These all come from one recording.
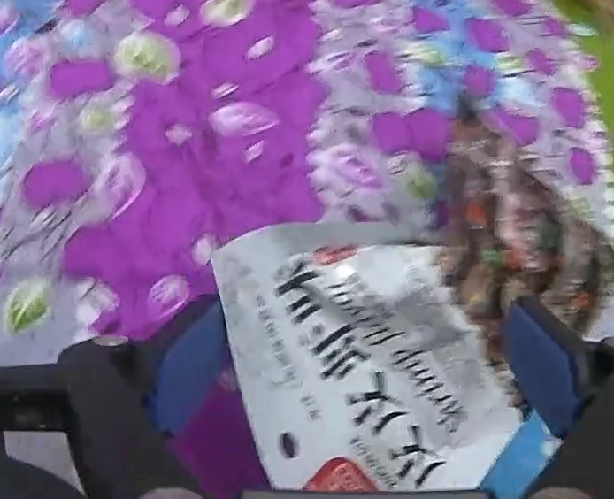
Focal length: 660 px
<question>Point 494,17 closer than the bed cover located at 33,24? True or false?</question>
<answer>False</answer>
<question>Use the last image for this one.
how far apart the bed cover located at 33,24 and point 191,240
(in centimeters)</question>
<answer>Roughly 11.4 cm</answer>
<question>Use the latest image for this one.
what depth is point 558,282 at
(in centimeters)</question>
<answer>Roughly 23.6 cm</answer>
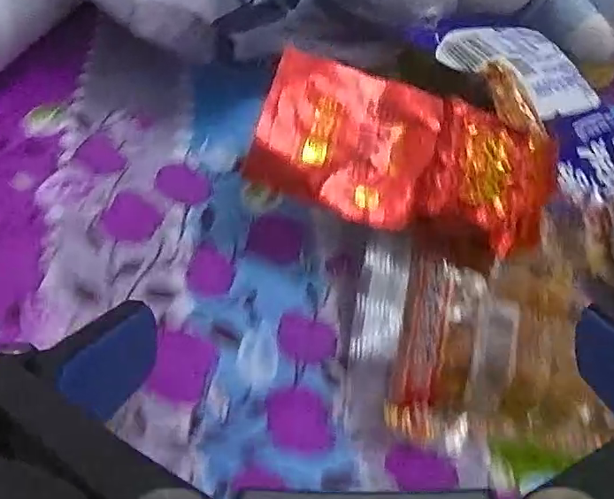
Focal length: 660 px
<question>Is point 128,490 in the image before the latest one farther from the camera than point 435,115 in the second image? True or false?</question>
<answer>False</answer>
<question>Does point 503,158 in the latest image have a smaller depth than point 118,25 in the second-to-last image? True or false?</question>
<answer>True</answer>
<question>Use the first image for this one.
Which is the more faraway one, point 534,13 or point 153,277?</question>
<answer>Point 534,13</answer>
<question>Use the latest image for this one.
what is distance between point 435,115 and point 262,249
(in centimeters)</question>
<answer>Roughly 7.5 cm</answer>
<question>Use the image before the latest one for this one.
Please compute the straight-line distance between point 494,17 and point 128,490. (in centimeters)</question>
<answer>Roughly 31.5 cm</answer>
